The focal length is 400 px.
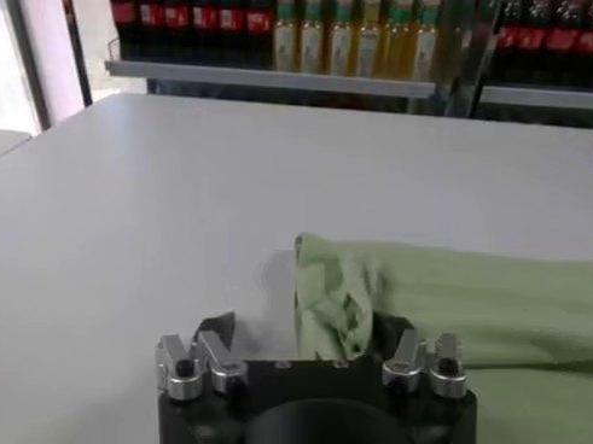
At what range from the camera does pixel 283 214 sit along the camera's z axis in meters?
0.35

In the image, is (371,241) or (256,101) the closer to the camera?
(371,241)

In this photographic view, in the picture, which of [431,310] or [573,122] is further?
[573,122]

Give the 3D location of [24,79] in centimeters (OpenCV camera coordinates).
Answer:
(-119.2, -62.6, 168.6)

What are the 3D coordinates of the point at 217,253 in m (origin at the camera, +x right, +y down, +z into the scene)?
(-0.059, 0.024, 0.296)

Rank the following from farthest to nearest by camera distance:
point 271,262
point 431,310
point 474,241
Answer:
1. point 474,241
2. point 271,262
3. point 431,310

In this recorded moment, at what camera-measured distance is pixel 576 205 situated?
39.8 cm

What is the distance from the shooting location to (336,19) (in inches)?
39.62

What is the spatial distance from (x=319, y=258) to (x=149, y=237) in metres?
0.14

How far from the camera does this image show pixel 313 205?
0.36 m

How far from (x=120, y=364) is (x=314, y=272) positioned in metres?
0.12

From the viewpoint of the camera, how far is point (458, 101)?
99.7cm

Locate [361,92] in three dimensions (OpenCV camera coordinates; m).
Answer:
(0.173, -0.345, 1.067)

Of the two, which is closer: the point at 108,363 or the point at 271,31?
the point at 108,363

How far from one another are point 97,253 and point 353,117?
1.305 feet

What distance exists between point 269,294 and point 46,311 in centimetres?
13.9

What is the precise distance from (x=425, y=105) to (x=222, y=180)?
0.91 meters

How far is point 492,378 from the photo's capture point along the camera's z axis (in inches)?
8.70

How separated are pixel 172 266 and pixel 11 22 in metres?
1.87

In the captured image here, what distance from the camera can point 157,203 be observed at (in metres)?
0.35

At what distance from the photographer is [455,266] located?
0.948 ft

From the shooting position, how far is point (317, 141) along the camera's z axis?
486 millimetres

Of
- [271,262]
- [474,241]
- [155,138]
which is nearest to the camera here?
[271,262]
